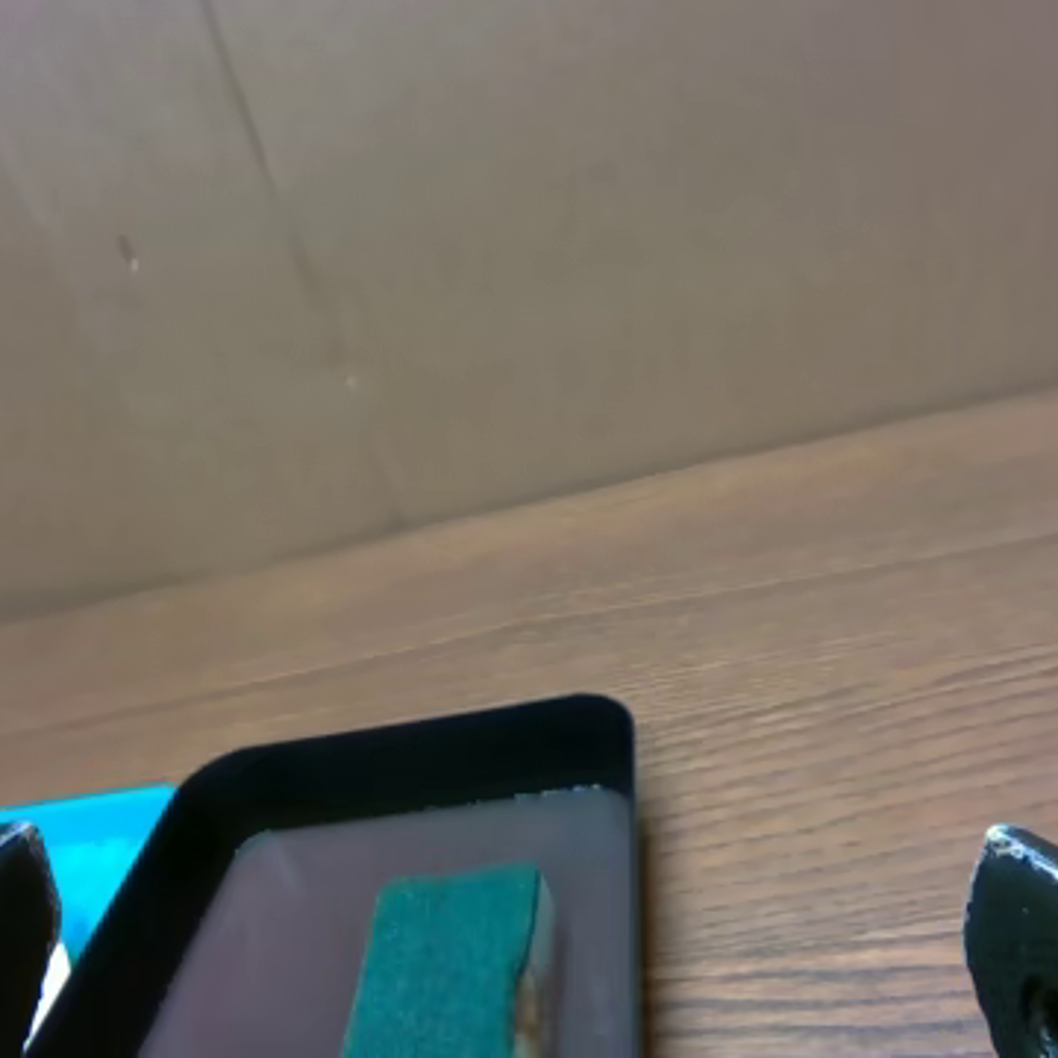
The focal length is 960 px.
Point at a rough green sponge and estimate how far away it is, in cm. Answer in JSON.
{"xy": [459, 956], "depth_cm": 28.2}
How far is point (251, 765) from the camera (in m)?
0.39
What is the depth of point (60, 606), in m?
0.72
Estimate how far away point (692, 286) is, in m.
0.57
